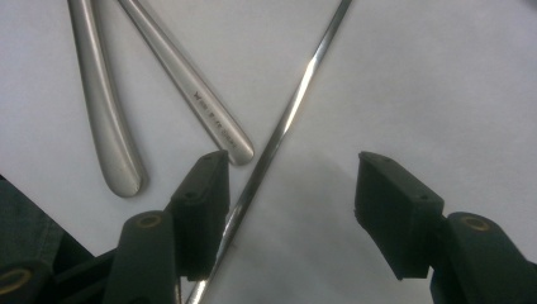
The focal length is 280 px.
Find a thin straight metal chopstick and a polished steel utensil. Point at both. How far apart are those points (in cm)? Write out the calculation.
Thin straight metal chopstick: at (285, 120), depth ≈ 12.5 cm
Polished steel utensil: at (222, 128), depth ≈ 12.3 cm
Difference across the image ≈ 2.9 cm
Depth difference = 12.5 - 12.3 = 0.2 cm
Straight-line distance = √(difference across the image² + depth difference²) = √(2.9² + 0.2²) = 2.9 cm
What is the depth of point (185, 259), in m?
0.070
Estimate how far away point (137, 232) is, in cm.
6.2
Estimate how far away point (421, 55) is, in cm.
12.4
